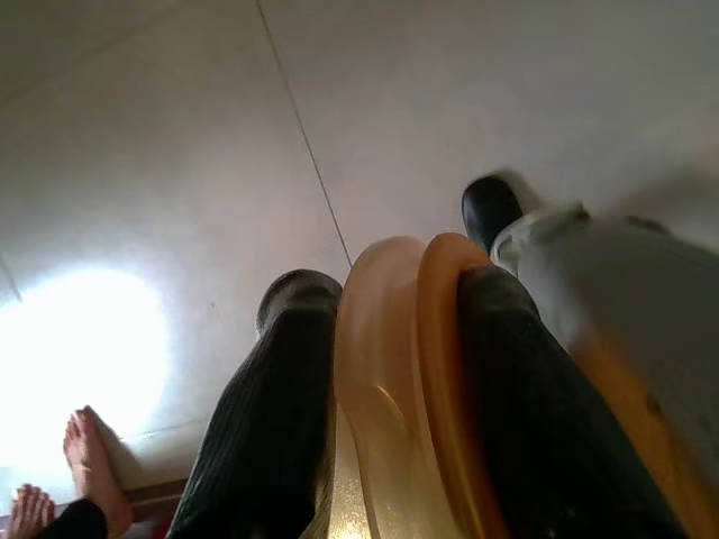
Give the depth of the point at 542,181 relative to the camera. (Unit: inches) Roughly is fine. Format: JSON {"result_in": 22}
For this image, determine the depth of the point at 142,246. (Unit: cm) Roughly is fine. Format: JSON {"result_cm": 68}
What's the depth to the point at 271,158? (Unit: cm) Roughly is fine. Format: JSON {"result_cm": 60}
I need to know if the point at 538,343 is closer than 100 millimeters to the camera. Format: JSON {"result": true}
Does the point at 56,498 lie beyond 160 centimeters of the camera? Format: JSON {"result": false}
